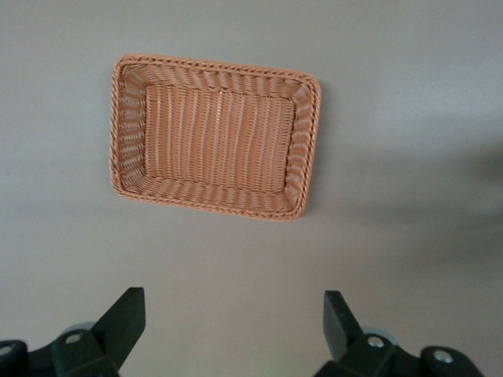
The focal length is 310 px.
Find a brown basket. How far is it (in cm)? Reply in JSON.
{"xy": [214, 137], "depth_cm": 56.4}
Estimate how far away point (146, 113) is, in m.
0.57
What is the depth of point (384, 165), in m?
0.55
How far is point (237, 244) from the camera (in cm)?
60.2
